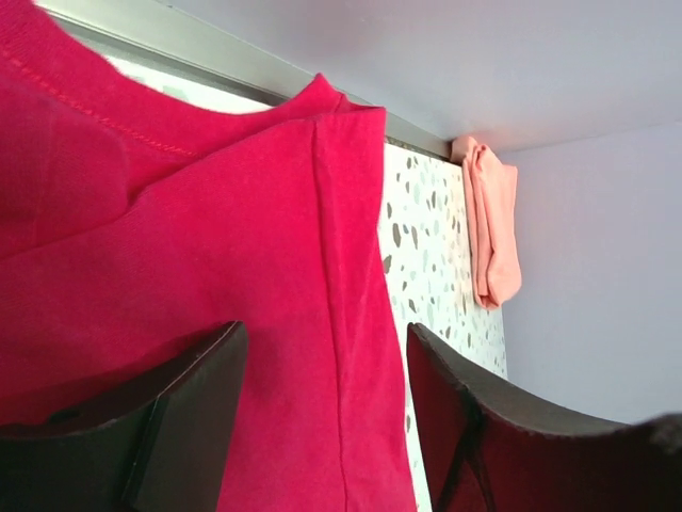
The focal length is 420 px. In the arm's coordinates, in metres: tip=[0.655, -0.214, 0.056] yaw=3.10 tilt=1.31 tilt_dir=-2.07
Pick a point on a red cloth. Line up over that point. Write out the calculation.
Red cloth: at (162, 219)
Spot straight below the gripper: (259, 329)
Offset right in the image: about -0.050 m
Offset up in the image: about 0.031 m
Image right, in the arm's axes = (cos(yaw), sin(yaw)) = (cos(3.10), sin(3.10)) = (-0.999, 0.042)
Image up, in the arm's axes = (-sin(yaw), cos(yaw)) = (-0.042, -0.999)
Move = offset right * image right + offset up * image up = -0.050 * (-0.999, 0.042) + 0.031 * (-0.042, -0.999) = (0.049, -0.033) m
Goal = tip + move = (0.655, -0.214) + (0.049, -0.033) = (0.704, -0.247) m
Length of the move = sqrt(0.049^2 + (-0.033)^2) = 0.059 m
Lined up already (within 0.02 m)? 0.059 >= 0.02, so no
